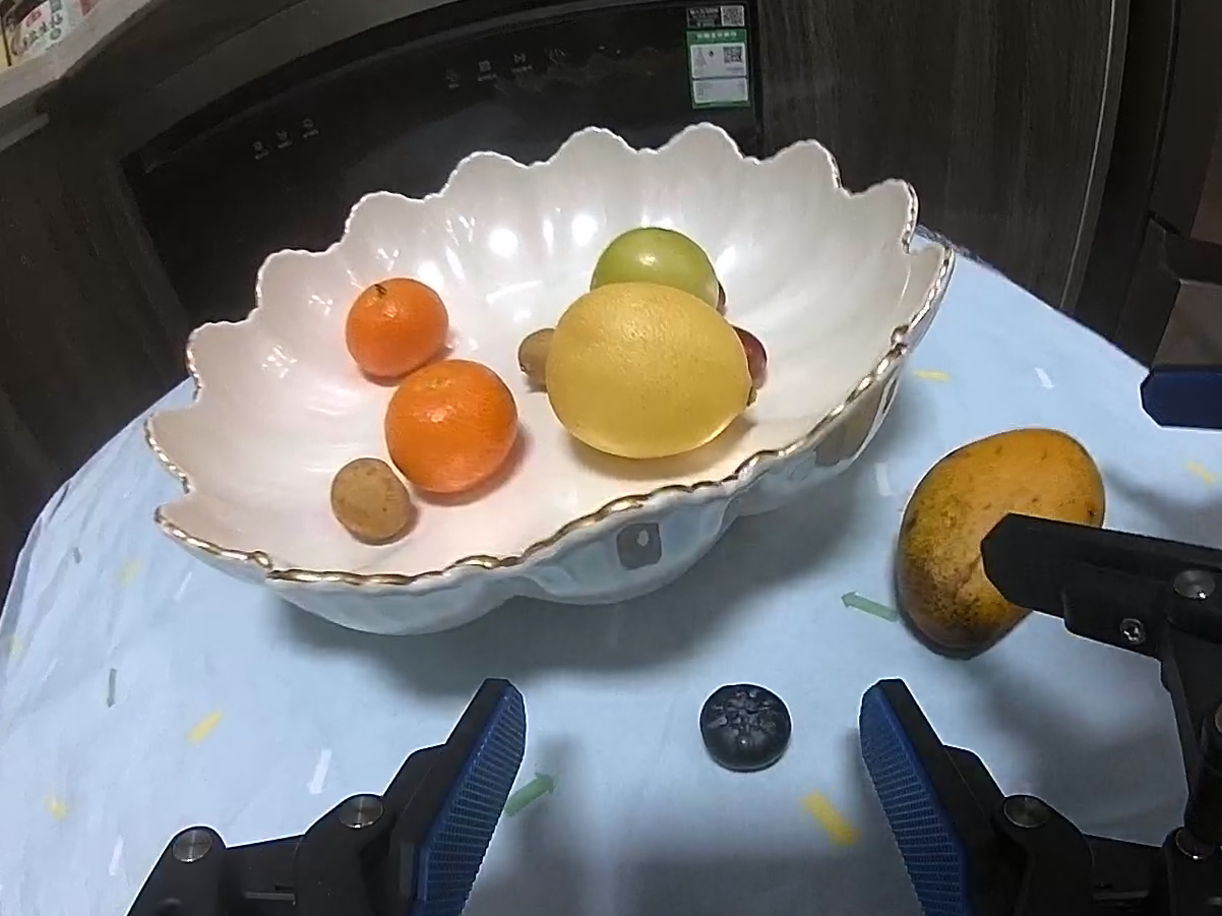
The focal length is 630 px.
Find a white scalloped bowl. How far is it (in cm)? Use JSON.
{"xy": [802, 265], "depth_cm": 24.4}
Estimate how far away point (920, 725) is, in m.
0.10
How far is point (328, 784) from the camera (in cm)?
14.2
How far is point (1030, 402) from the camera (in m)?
0.21
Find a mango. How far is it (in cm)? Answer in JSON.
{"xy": [975, 509], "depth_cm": 14.8}
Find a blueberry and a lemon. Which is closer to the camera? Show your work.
Blueberry: pixel (746, 725), depth ≈ 14.0 cm
Lemon: pixel (647, 369), depth ≈ 16.9 cm
Comparison: 14.0 < 16.9
Closer to the camera: blueberry
